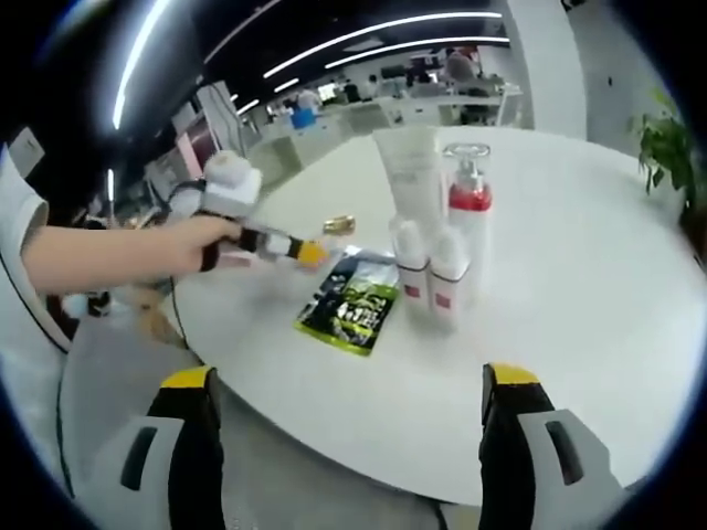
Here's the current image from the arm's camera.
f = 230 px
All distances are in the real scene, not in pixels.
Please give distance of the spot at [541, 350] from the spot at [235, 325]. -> roughly 41.3 centimetres
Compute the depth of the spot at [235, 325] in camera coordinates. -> roughly 33.6 centimetres
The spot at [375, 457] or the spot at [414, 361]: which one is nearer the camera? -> the spot at [375, 457]
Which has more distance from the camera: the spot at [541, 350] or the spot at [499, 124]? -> the spot at [499, 124]
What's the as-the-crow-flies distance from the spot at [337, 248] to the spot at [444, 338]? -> roughly 23.8 centimetres
